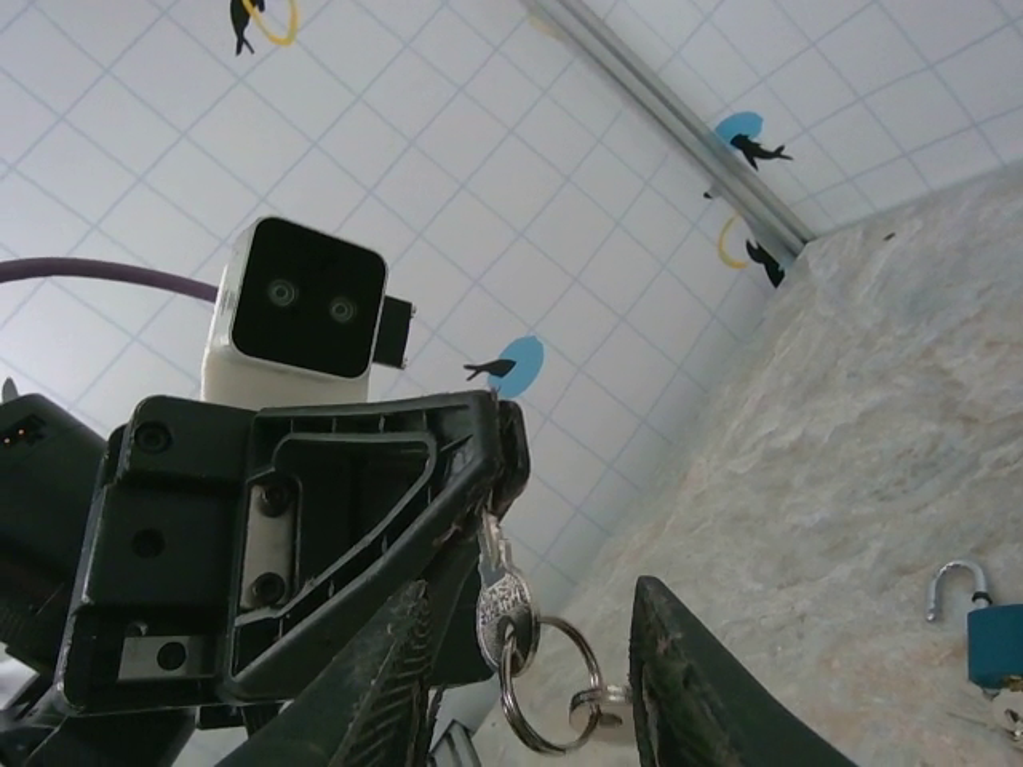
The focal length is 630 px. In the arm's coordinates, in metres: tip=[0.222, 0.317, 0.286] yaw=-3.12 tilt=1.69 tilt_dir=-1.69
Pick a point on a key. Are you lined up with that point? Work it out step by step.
Key: pixel (493, 580)
Where the gripper would land if lowered straight down: (531, 612)
Offset right in the image ≈ -0.004 m
Offset up in the image ≈ 0.008 m
Image right, in the arm's axes = (cos(yaw), sin(yaw)) = (cos(-3.12), sin(-3.12)) = (-1.000, -0.022)
Image up, in the arm's axes = (-sin(yaw), cos(yaw)) = (0.022, -1.000)
Move = offset right · image right + offset up · image up = -0.004 · (-1.000, -0.022) + 0.008 · (0.022, -1.000) = (0.004, -0.008) m
New position = tip + move = (0.222, 0.317) + (0.004, -0.008) = (0.226, 0.309) m
Length of the move = √(0.004² + (-0.008)²) = 0.009 m
Lined up (within 0.02 m)? 0.009 < 0.02, so yes
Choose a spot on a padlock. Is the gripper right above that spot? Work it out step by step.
Padlock: pixel (990, 635)
Where the gripper would land if lowered straight down: (531, 612)
Offset right in the image ≈ 0.038 m
Offset up in the image ≈ 0.175 m, ignoring height (the point only appears below the landing spot because of the viewpoint)
Image right, in the arm's axes = (cos(yaw), sin(yaw)) = (cos(-3.12), sin(-3.12)) = (-1.000, -0.022)
Image up, in the arm's axes = (-sin(yaw), cos(yaw)) = (0.022, -1.000)
Move = offset right · image right + offset up · image up = 0.038 · (-1.000, -0.022) + 0.175 · (0.022, -1.000) = (-0.034, -0.176) m
New position = tip + move = (0.222, 0.317) + (-0.034, -0.176) = (0.188, 0.141) m
Length of the move = √((-0.034)² + (-0.176)²) = 0.179 m
Lined up (within 0.02 m)? 0.179 ≥ 0.02, so no
